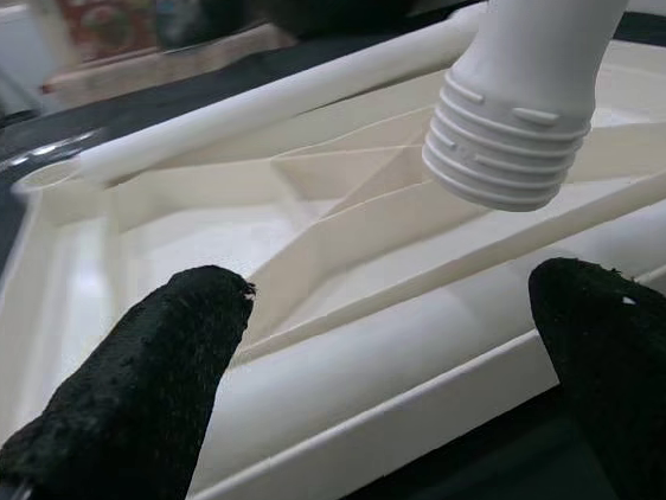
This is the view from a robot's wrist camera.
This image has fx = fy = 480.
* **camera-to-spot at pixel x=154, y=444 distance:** 6.5 cm
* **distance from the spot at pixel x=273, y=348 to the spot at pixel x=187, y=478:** 8.3 cm
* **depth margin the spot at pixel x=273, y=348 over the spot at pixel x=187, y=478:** 8.3 cm
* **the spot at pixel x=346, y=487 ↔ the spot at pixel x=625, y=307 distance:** 10.4 cm
